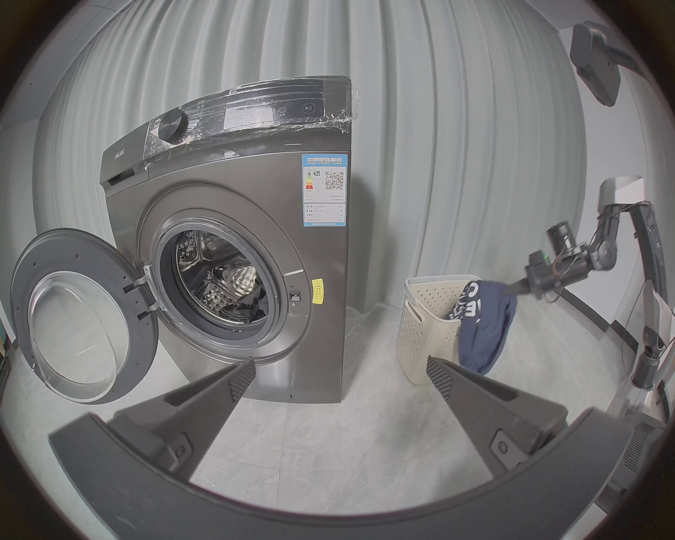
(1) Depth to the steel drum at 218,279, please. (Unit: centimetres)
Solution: Looks like 66 centimetres.
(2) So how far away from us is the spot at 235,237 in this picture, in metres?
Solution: It's 0.29 metres away.
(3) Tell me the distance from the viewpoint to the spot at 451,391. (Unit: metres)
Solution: About 0.07 metres from the camera.
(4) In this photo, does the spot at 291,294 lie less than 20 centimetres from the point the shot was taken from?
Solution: No
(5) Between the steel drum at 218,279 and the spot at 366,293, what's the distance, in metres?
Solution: roughly 0.70 metres
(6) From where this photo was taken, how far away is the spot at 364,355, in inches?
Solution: The depth is 29 inches.
